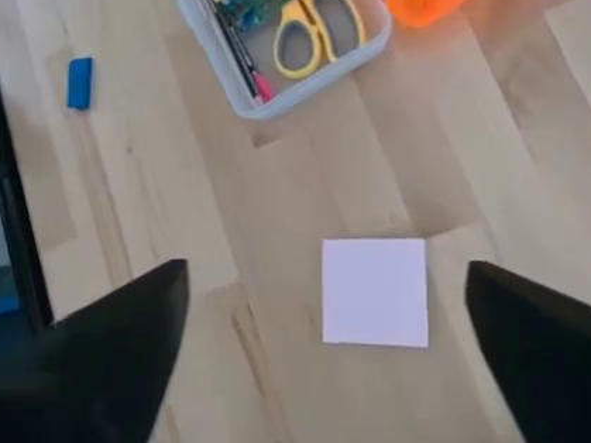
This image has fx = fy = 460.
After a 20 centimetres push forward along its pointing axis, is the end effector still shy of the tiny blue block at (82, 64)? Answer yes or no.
Yes
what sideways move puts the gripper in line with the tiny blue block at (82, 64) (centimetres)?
left: 20.7
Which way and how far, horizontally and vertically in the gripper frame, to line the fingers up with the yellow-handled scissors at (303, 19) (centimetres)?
left: 0.1, up: 6.3
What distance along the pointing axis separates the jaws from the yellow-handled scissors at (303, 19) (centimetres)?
29.3
